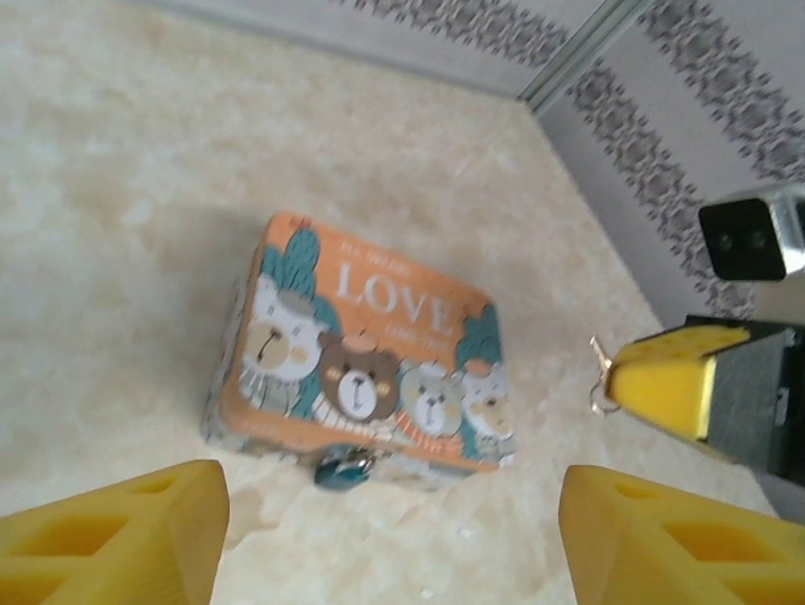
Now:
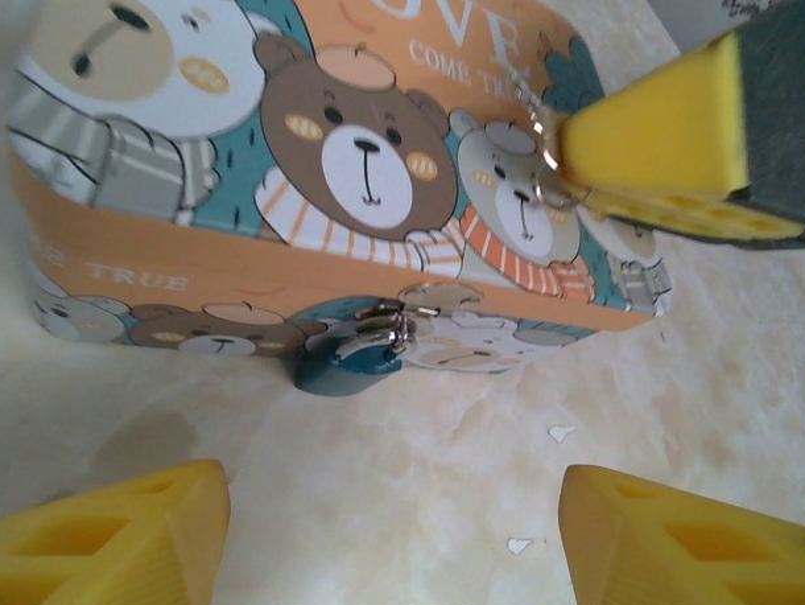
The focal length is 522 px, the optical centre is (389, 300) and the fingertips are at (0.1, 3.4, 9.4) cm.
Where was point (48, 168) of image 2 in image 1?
[248, 396]
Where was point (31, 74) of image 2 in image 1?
[245, 361]
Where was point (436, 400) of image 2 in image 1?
[390, 501]
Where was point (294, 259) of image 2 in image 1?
[321, 431]
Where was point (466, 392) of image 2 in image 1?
[409, 499]
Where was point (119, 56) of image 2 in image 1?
[271, 351]
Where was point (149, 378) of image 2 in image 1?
[246, 470]
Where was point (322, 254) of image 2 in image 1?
[333, 430]
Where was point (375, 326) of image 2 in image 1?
[356, 457]
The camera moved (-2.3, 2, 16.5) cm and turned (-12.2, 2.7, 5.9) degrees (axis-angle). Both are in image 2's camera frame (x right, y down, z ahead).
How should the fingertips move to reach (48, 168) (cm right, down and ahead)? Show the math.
Match in image 1: (248, 396)
Lens distortion: small
Without the rotation = (248, 396) rotated by (12.2, -2.7, -5.9) degrees = (229, 300)
Disparity in x = 229 − 48 = 181 px
Pixels from centre = 229 − 389 = -160 px
Depth = (focal length × move right − pixels from centre × move ahead) / disparity = (522 × (-2.3) − (-160) × 16.5) / 181 = (-1200.6 − (-2640)) / 181 = 1439.4 / 181 = 8.0 cm
Right of the camera = (x − centre x) × depth / focal length = (48 − 389) × 8.0 / 522 = -5.2 cm
Down from the camera = (y − centre y) × depth / focal length = (168 − 300) × 8.0 / 522 = -2.0 cm
From the fingertips = (right, down, depth) − fingertips = (-5.2, -2.0, 8.0) − (0.1, 3.4, 9.4) = (-5.3, -5.4, -1.4) cm
Would closing now pinch that exact spot? no
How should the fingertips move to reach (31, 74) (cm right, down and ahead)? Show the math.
Match in image 1: (245, 361)
Lens distortion: small
Without the rotation = (245, 361) rotated by (12.2, -2.7, -5.9) degrees = (220, 266)
Disparity in y = 266 − 74 = 192 px
Pixels from centre = 266 − 300 = -34 px
Depth = (focal length × move down − pixels from centre × move ahead) / disparity = (522 × 2 − (-34) × 16.5) / 192 = (1044 − (-561)) / 192 = 1605 / 192 = 8.4 cm
Right of the camera = (x − centre x) × depth / focal length = (31 − 389) × 8.4 / 522 = -5.8 cm
Down from the camera = (y − centre y) × depth / focal length = (74 − 300) × 8.4 / 522 = -3.6 cm
From the fingertips = (right, down, depth) − fingertips = (-5.8, -3.6, 8.4) − (0.1, 3.4, 9.4) = (-5.9, -7.0, -1.0) cm
Would closing now pinch that exact spot? no
